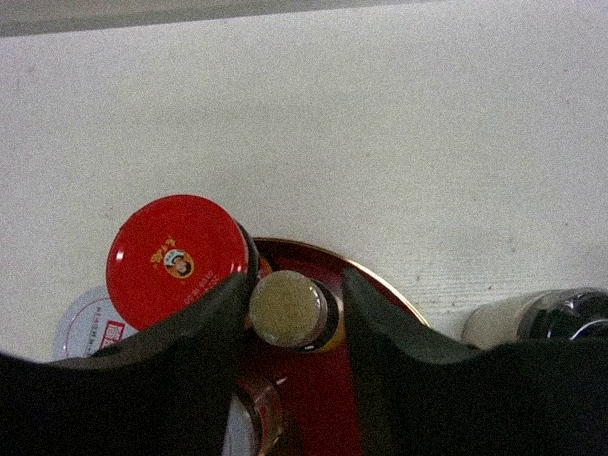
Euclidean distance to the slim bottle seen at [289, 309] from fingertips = 0.013 meters
